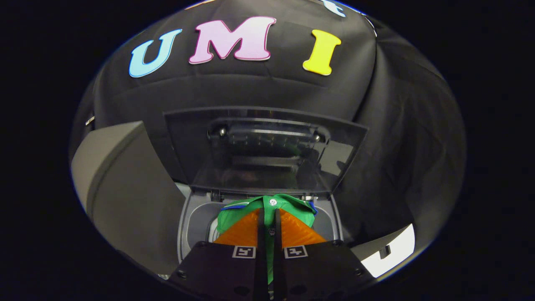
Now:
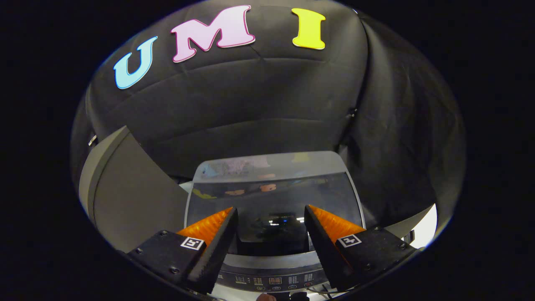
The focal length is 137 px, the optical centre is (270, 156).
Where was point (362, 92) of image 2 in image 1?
[355, 120]
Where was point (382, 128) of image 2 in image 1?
[367, 155]
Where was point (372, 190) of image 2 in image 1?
[350, 210]
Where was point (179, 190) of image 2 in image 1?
[177, 192]
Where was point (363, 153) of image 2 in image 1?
[345, 176]
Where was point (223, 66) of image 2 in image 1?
[234, 78]
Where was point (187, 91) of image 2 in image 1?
[193, 95]
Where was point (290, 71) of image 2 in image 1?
[293, 94]
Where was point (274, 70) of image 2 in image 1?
[279, 91]
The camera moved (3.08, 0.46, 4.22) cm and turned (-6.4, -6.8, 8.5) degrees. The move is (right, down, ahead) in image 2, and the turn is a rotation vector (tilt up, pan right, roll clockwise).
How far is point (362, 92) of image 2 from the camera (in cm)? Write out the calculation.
Same point in image 1: (355, 120)
Lens distortion: too large to triangulate
Estimated depth ≈ 55.0 cm
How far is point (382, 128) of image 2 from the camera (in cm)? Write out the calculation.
Same point in image 1: (367, 155)
Lens distortion: too large to triangulate
Estimated depth ≈ 52.6 cm
